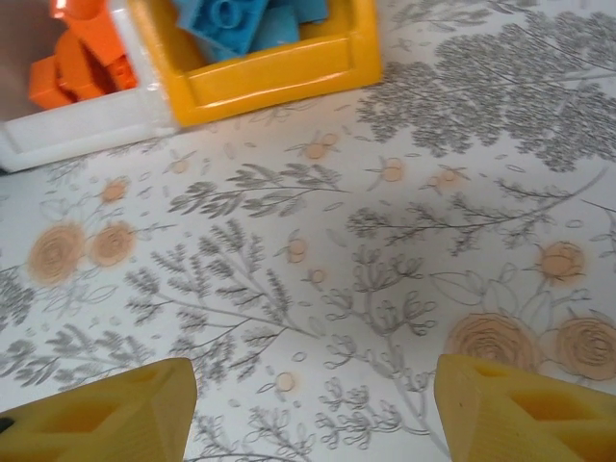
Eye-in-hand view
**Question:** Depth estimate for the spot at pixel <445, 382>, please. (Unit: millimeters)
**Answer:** 88

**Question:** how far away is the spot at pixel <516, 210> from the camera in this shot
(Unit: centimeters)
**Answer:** 18.9

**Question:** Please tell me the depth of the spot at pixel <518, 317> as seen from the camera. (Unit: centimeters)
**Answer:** 17.2

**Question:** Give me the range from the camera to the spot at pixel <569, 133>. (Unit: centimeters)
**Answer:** 19.6

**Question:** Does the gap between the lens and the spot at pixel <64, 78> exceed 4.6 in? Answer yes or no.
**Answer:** Yes

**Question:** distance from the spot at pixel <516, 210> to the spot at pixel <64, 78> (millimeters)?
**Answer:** 289

